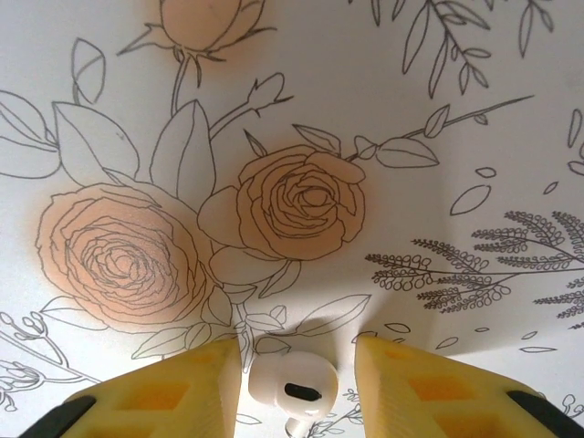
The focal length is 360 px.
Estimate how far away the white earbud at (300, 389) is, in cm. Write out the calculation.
Real size ~ 2.0 cm
Edges: (265, 354), (326, 415)
Apparent size = sqrt((326 - 265)**2 + (415 - 354)**2) = 86 px
Distance = focal length * real size / apparent size = 360 * 2.0 / 86 = 8.4 cm
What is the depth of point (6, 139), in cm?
6.6
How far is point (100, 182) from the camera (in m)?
0.070
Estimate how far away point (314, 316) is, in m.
0.086
